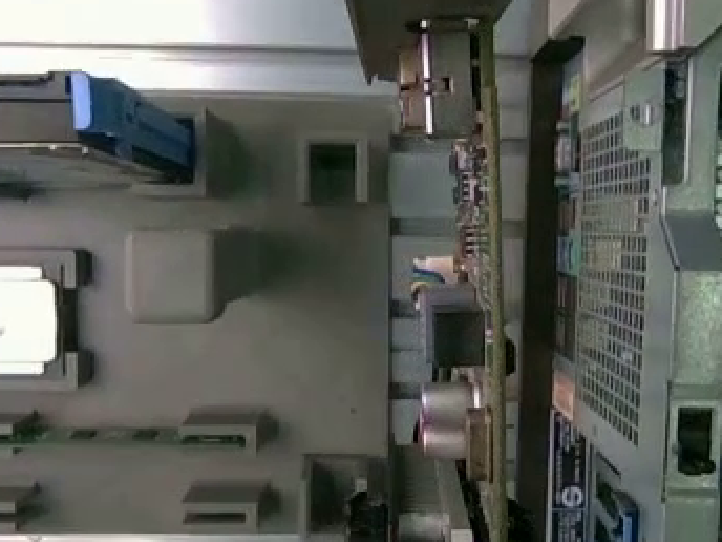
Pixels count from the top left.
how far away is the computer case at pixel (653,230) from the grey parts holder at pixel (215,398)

About 9.1 inches, straight-line.

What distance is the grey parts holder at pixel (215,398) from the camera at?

It's roughly 15.7 inches from the lens.

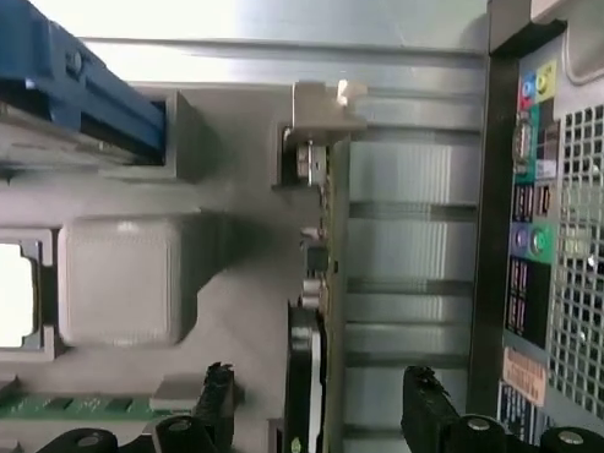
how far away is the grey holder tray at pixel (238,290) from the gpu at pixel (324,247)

About 3.3 inches, straight-line.

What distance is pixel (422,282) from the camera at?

It's roughly 10.0 inches from the lens.

